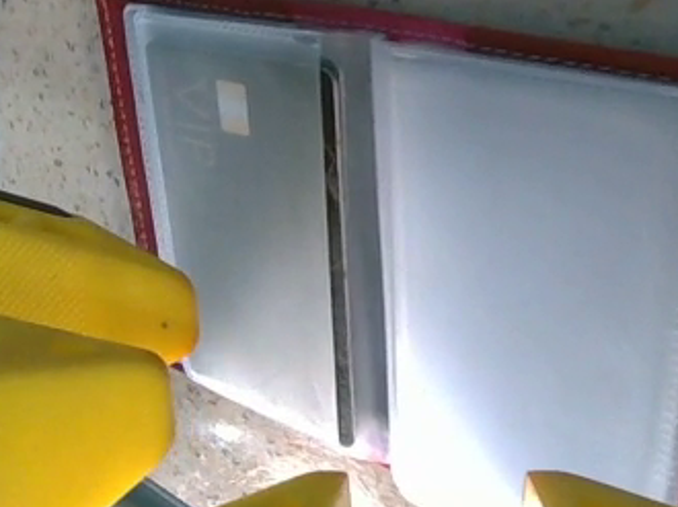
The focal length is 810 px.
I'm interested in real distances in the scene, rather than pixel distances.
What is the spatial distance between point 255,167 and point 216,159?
0.041 ft

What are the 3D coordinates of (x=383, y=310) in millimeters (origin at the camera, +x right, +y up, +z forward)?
(9, -11, 157)

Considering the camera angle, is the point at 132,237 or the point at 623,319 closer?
the point at 623,319

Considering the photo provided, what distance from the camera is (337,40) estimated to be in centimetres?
14.2

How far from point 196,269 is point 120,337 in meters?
0.04

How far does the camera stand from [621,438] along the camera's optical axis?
131mm

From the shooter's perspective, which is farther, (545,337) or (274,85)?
(274,85)

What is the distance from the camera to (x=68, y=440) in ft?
0.34

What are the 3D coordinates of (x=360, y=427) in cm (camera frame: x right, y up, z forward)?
(0.5, -3.8, 17.7)

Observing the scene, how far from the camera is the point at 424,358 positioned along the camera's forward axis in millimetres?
153

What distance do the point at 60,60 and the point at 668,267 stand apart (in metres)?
0.17

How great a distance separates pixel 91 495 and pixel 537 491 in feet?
0.19

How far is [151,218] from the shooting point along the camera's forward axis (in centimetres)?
21.0

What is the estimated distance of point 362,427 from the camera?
176mm

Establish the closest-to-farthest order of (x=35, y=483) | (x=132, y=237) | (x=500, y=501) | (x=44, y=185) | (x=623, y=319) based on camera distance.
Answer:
1. (x=35, y=483)
2. (x=623, y=319)
3. (x=500, y=501)
4. (x=132, y=237)
5. (x=44, y=185)

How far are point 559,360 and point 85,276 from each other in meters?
0.09

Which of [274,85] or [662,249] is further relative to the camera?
[274,85]

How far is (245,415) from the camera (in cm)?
22.6

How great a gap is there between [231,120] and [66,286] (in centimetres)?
4.6

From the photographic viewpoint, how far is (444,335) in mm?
148

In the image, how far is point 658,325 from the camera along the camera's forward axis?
11.8cm

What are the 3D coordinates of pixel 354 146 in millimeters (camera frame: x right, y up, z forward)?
(3, 20, 147)

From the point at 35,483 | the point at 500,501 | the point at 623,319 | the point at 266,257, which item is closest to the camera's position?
the point at 35,483
